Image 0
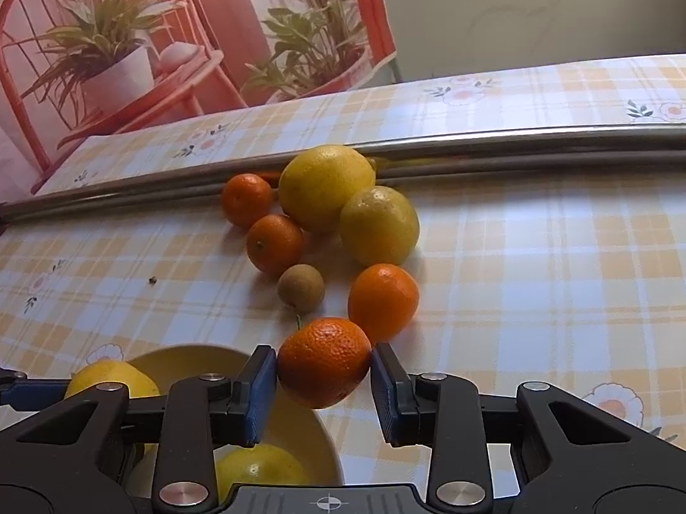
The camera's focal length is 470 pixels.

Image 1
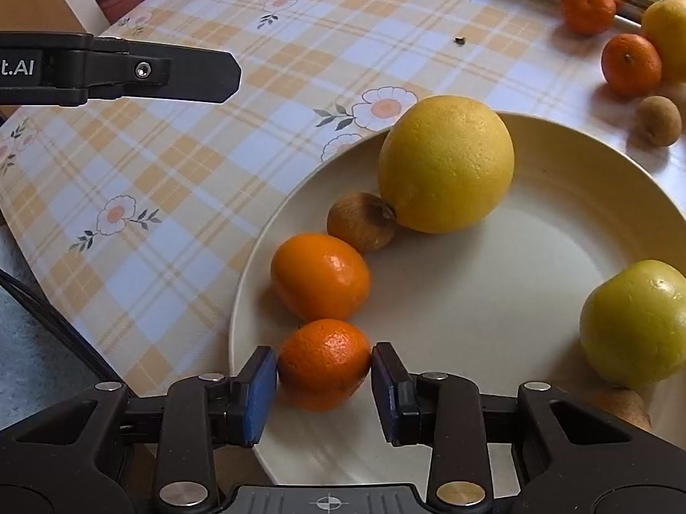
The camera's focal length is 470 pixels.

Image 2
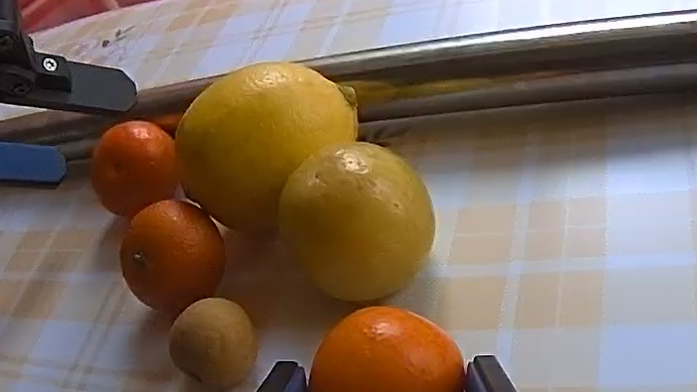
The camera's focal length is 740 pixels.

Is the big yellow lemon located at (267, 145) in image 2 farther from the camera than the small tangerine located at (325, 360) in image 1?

yes

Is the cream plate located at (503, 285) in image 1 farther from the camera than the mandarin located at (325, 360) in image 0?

yes

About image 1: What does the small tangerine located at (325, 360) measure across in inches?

about 1.2 inches

